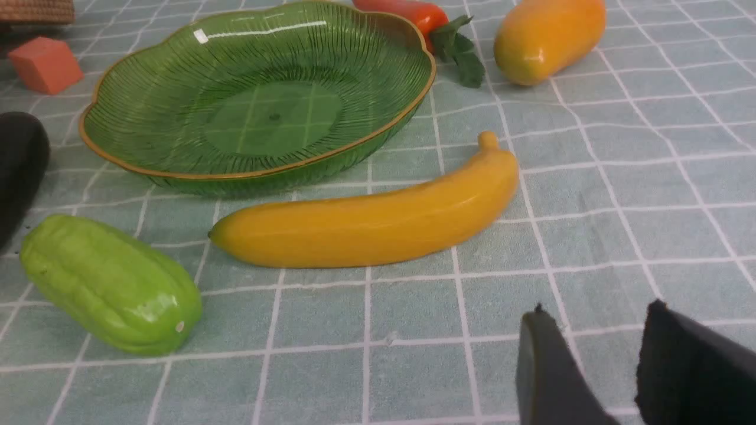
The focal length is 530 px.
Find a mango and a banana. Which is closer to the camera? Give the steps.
Mango: pixel (546, 35), depth ≈ 38.7 cm
Banana: pixel (366, 228), depth ≈ 27.3 cm
Depths: 27.3 < 38.7
Answer: banana
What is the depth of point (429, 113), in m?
0.402
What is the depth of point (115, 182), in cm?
37.1
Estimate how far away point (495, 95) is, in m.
0.412
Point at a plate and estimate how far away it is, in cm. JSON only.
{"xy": [254, 112], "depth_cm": 42.6}
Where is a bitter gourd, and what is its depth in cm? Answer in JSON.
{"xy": [112, 283], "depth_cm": 24.5}
